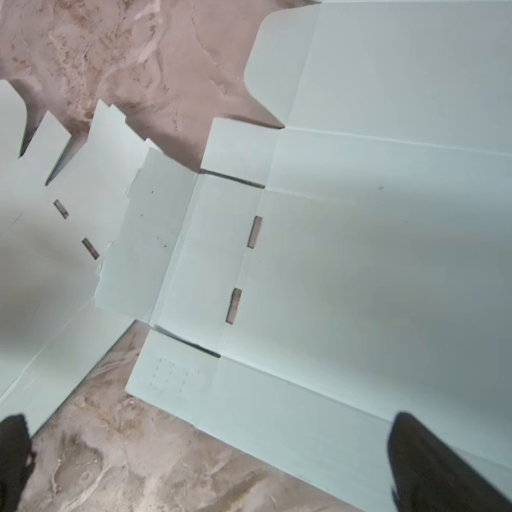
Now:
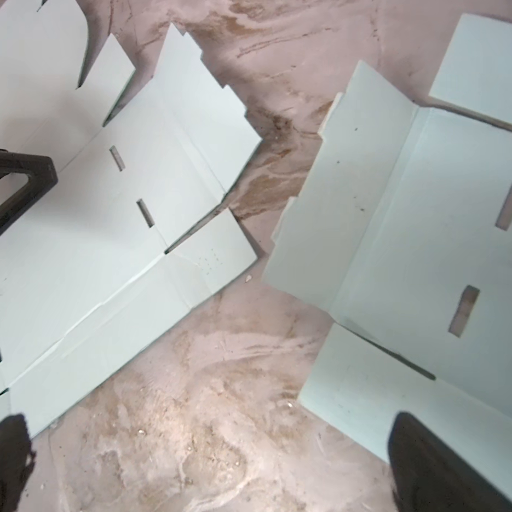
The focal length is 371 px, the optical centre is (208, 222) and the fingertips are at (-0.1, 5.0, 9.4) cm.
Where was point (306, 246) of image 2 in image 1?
[126, 277]
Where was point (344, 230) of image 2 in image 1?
[153, 261]
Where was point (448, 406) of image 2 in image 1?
[228, 373]
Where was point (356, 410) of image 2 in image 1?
[167, 389]
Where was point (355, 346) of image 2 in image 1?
[165, 343]
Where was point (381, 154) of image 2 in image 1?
[175, 206]
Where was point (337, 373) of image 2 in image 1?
[152, 365]
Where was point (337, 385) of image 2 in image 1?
[153, 373]
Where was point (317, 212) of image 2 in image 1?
[131, 252]
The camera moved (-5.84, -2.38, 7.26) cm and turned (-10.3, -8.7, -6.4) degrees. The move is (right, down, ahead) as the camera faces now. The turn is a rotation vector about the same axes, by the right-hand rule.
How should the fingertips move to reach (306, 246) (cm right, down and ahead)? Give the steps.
Match in image 1: (126, 277)
Lens distortion: small
Without the rotation = (126, 277) rotated by (10.3, 8.7, 6.4) degrees = (182, 203)
Parallax in x = 182 - 306 = -124 px
Pixels from centre = 182 - 208 = -26 px
Depth = (focal length * move right - pixels from centre * move ahead) / parallax = (371 * (-5.84) - (-26) * 7.26) / (-124) = (-2166.64 - (-188.76)) / (-124) = -1977.88 / (-124) = 16.0 cm
Right of the camera = (x - centre x) * depth / focal length = (306 - 208) * 16.0 / 371 = 4.2 cm
Down from the camera = (y - centre y) * depth / focal length = (246 - 222) * 16.0 / 371 = 1.0 cm
Offset = (right, down, depth) - fingertips = (4.2, 1.0, 16.0) - (-0.1, 5.0, 9.4) = (4.3, -4.0, 6.6) cm
If I closed now, would that point be between the fingertips? no
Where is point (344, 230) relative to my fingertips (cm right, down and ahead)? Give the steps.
Match in image 1: (153, 261)
Lens distortion: small
Without the rotation = (153, 261) rotated by (10.3, 8.7, 6.4) degrees = (210, 191)
Parallax in x = 210 - 344 = -134 px
Pixels from centre = 210 - 208 = 2 px
Depth = (focal length * move right - pixels from centre * move ahead) / parallax = (371 * (-5.84) - 2 * 7.26) / (-134) = (-2166.64 - 14.52) / (-134) = -2181.16 / (-134) = 16.3 cm
Right of the camera = (x - centre x) * depth / focal length = (344 - 208) * 16.3 / 371 = 6.0 cm
Down from the camera = (y - centre y) * depth / focal length = (230 - 222) * 16.3 / 371 = 0.4 cm
Offset = (right, down, depth) - fingertips = (6.0, 0.4, 16.3) - (-0.1, 5.0, 9.4) = (6.1, -4.6, 6.9) cm
If I closed now, would that point be between the fingertips? no
